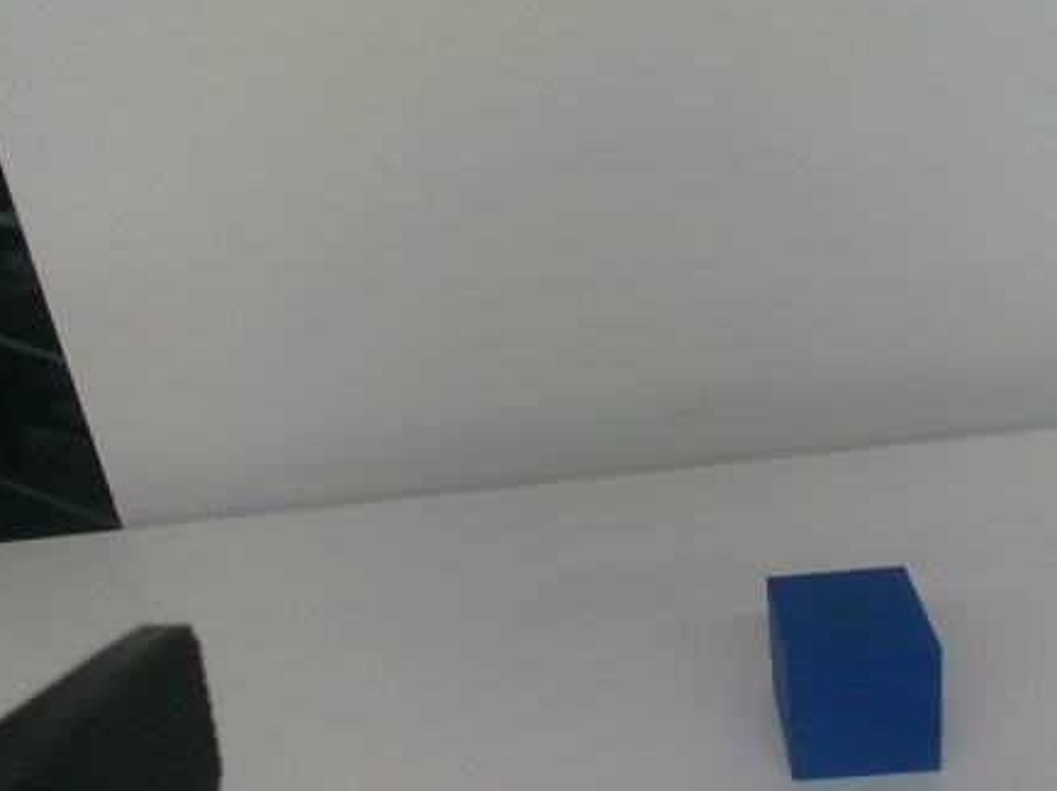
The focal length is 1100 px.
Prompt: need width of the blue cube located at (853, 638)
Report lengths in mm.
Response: 53 mm

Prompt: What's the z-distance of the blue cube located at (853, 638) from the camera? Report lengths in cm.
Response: 35.8 cm

